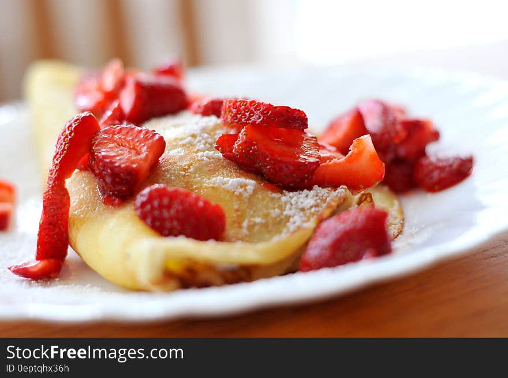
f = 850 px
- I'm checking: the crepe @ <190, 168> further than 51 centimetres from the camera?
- No.
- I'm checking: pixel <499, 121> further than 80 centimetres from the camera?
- No.
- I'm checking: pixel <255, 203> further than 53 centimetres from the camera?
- No.
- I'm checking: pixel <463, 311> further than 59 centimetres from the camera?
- No.
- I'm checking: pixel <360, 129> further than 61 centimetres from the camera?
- No.
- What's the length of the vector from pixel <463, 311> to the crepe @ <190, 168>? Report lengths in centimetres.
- 11.0 centimetres.
